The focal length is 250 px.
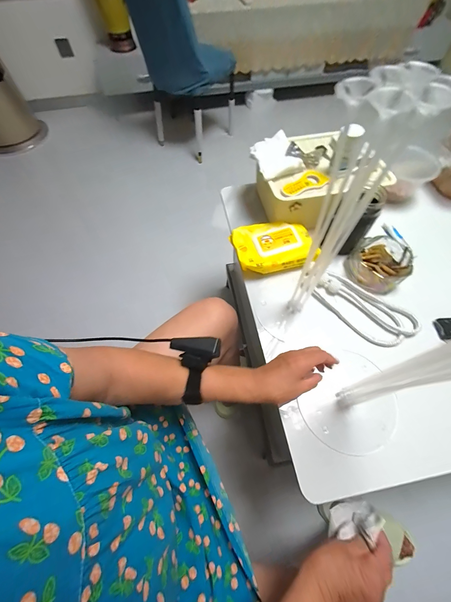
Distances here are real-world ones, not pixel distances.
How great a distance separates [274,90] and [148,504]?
7.418 ft

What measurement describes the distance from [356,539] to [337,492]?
5.5 cm

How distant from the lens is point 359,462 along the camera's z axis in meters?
0.39

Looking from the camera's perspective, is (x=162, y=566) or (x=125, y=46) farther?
(x=125, y=46)

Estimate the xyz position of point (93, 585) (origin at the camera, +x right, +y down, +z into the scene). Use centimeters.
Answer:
(-9.5, 20.5, 17.9)

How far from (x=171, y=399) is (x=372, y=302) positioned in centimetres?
41.5

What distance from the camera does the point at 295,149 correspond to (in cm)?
54.1

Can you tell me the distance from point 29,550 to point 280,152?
663 mm

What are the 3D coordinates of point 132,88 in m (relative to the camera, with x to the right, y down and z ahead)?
(-0.608, -1.391, 1.630)

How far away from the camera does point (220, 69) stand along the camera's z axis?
4.018 ft

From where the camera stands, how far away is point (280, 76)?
64.08 inches

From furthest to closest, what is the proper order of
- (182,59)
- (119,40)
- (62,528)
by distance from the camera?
(119,40) → (182,59) → (62,528)

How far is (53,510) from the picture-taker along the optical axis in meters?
0.17

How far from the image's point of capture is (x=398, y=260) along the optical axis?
1.695ft

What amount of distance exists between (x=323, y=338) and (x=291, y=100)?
207.3cm

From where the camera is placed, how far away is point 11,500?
15.4 cm

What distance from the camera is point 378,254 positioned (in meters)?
0.52

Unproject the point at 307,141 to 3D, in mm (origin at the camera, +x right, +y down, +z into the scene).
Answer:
(199, -385, 602)

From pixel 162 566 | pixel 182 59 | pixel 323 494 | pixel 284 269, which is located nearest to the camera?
pixel 162 566

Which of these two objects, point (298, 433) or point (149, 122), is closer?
point (298, 433)

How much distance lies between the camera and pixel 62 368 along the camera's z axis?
232 millimetres

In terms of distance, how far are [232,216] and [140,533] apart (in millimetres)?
597

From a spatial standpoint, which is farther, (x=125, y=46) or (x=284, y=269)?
(x=125, y=46)
